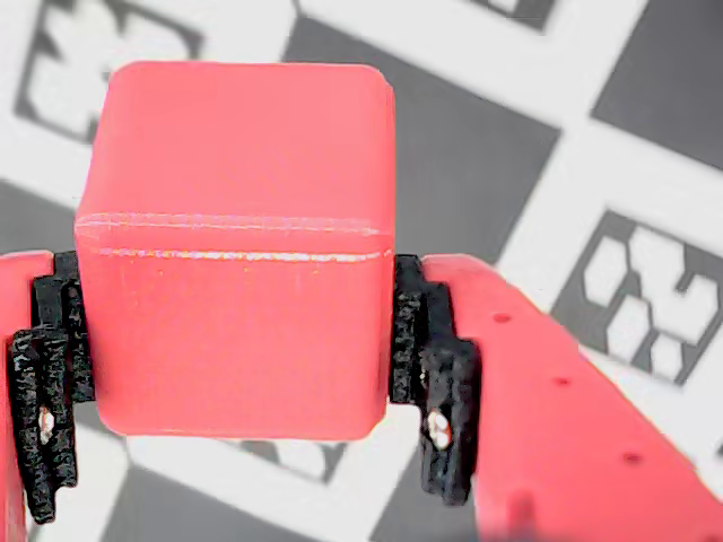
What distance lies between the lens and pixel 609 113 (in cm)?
17.1

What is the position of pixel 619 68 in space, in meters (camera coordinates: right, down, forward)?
(0.053, -0.046, 0.166)

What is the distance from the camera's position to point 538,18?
6.39 inches

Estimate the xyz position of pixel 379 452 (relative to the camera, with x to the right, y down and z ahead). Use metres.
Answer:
(-0.002, 0.054, 0.215)

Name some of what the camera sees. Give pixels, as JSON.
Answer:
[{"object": "red cube", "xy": [237, 243]}]

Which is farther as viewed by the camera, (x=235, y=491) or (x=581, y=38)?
(x=235, y=491)

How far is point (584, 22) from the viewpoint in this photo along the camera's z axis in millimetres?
162

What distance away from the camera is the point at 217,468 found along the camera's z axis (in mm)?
224

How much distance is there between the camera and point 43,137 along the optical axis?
0.608ft

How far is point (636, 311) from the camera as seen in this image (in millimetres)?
191

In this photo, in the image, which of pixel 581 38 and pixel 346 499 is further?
pixel 346 499

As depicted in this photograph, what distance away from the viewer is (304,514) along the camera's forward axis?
0.749 ft

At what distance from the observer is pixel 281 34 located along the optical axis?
17.0 cm

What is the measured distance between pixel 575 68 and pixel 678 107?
1.03 inches

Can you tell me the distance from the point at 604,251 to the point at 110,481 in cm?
16.7

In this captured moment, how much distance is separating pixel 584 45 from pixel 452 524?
0.477 ft

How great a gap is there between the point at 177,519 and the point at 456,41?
0.172 metres
